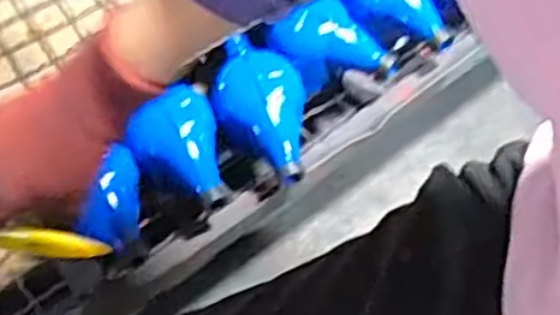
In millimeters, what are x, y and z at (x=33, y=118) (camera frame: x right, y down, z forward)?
(-145, -23, 462)

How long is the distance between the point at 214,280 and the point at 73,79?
1.363 ft

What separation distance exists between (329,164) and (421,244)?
40.9 centimetres

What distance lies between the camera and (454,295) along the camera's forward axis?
35.3 cm

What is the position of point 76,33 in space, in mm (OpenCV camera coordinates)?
(-199, -121, 769)

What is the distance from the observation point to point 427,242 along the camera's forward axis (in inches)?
14.87

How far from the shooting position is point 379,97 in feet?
2.688

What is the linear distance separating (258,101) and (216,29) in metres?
0.303

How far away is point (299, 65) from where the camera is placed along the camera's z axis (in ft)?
2.593

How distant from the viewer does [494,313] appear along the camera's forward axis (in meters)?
0.353

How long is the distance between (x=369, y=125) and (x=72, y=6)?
0.319 metres

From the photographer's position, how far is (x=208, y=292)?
0.825 meters

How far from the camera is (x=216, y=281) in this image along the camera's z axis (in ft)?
2.736

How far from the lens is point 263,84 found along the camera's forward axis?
0.761m

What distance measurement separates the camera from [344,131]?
2.634 ft

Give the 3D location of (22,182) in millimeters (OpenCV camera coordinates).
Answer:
(-149, 15, 459)
